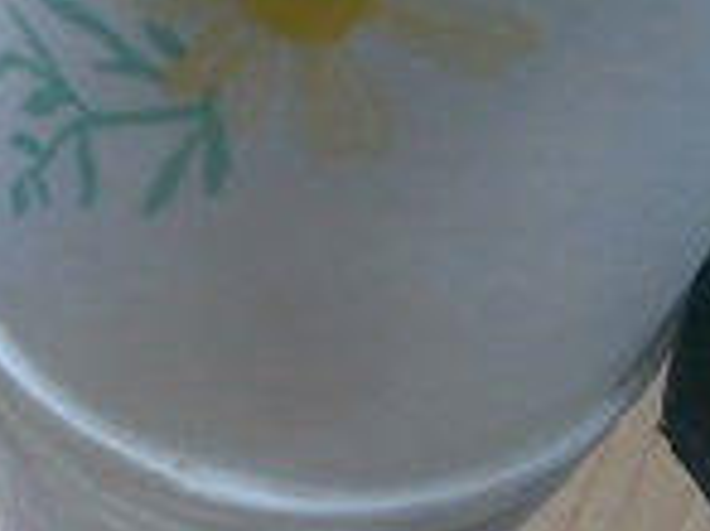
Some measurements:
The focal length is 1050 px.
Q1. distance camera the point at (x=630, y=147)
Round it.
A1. 2 inches

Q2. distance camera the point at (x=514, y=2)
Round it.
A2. 2 inches

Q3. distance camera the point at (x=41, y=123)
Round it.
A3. 2 inches

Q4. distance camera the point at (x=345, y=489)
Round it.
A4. 3 inches

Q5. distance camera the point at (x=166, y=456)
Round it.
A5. 3 inches

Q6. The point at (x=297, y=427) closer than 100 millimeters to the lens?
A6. yes

